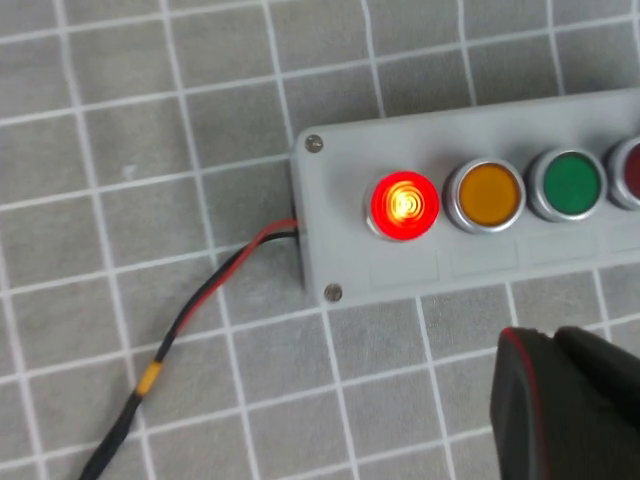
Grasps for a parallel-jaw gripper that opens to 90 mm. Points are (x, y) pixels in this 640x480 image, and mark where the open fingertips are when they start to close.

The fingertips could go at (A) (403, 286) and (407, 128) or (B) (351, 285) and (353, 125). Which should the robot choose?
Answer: A

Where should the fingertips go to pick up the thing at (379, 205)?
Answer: [[379, 147], [412, 266]]

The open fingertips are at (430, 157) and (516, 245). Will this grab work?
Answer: No

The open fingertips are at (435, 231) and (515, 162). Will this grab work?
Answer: No

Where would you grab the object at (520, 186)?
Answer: [[465, 132], [493, 259]]

